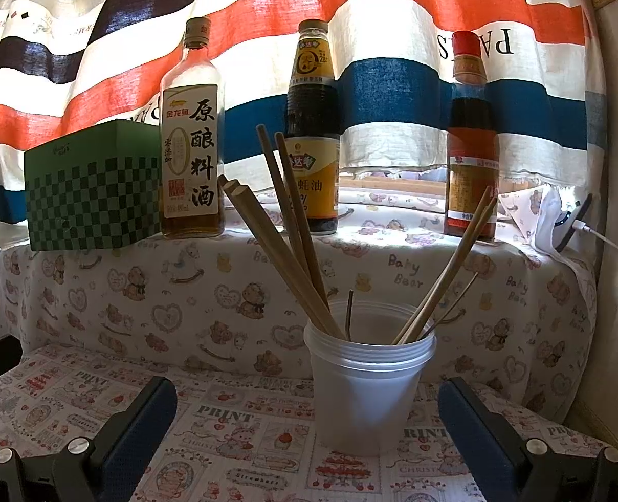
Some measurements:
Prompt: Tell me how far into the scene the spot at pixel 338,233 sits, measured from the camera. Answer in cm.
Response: 32.5 cm

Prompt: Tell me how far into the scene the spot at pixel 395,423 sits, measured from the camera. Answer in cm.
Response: 20.0 cm

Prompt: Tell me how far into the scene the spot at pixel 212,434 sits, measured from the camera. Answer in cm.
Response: 22.0 cm

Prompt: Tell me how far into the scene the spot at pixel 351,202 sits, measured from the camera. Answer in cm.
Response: 39.8 cm

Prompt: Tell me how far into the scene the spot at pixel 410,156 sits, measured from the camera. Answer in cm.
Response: 26.6 cm

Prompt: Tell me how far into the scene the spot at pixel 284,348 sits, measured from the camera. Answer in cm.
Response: 30.4 cm

